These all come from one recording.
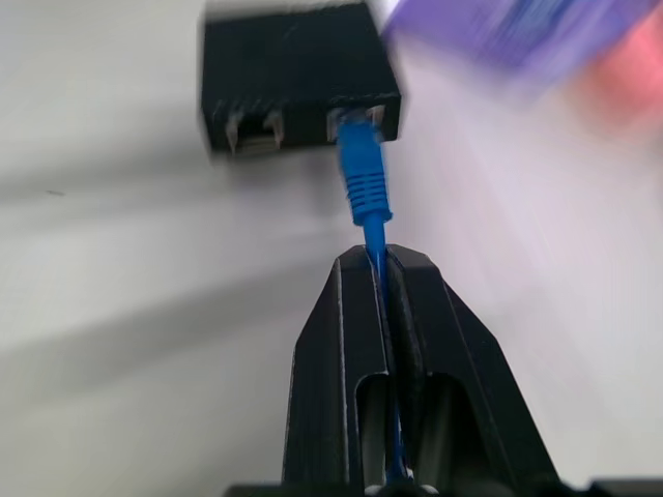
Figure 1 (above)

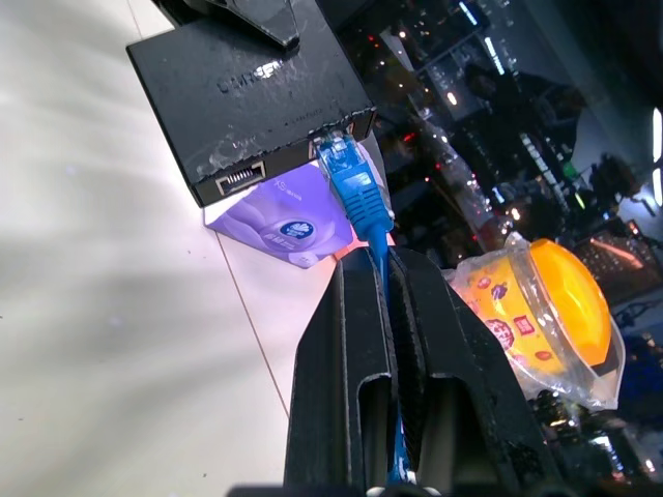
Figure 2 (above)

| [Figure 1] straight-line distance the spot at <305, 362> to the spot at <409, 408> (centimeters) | 1.8 |
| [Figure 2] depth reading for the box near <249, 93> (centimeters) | 11.4 |
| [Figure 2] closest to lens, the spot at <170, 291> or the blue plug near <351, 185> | blue plug near <351, 185> |
